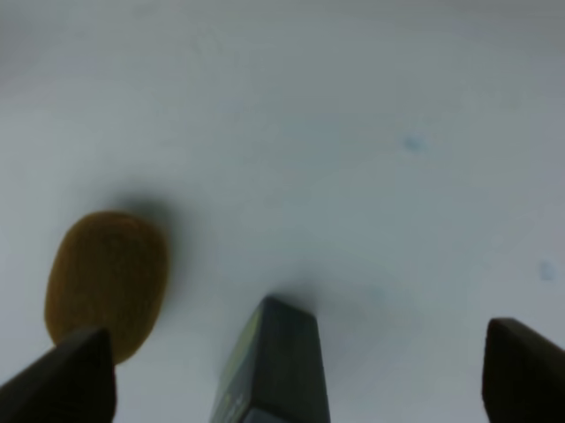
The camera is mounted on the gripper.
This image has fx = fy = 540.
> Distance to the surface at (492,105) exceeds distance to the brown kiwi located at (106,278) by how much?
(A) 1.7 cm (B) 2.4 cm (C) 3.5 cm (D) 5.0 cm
(D)
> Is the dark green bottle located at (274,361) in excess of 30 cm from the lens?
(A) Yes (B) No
(B)
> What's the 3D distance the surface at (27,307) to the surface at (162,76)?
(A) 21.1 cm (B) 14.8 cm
(B)
